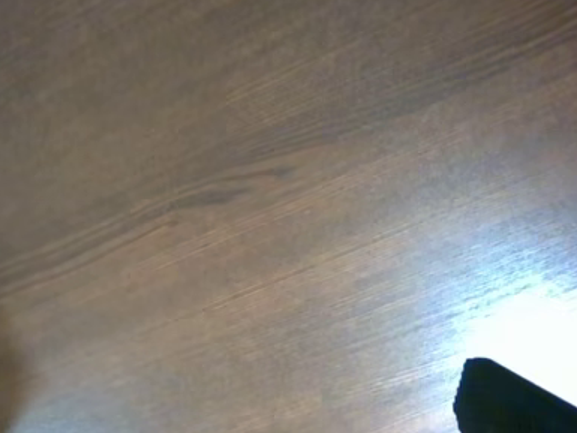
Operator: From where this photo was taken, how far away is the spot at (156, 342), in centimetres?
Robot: 39.3 centimetres.
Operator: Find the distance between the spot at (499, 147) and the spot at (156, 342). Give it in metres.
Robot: 0.304 metres.
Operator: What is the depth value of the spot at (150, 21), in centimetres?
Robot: 35.6 centimetres.
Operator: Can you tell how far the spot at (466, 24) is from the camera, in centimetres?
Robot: 36.2 centimetres.
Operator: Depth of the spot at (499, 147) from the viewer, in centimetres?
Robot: 37.6 centimetres.
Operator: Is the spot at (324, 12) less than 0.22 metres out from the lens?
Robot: No.
